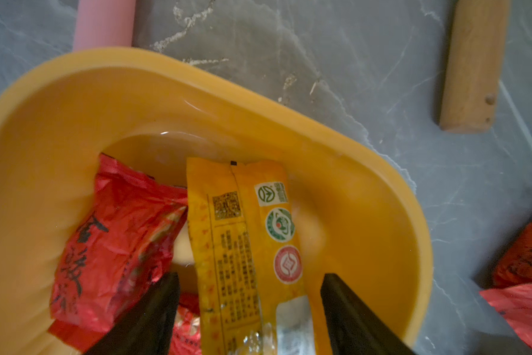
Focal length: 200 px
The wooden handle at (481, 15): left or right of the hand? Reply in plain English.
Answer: The wooden handle at (481, 15) lies to the gripper's right.
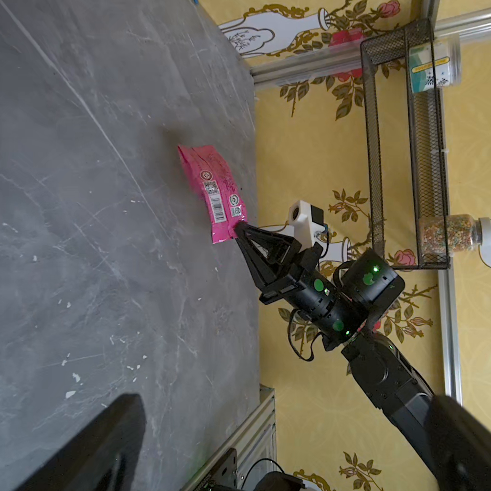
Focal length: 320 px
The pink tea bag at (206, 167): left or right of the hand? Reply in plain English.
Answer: The pink tea bag at (206, 167) lies to the gripper's left.
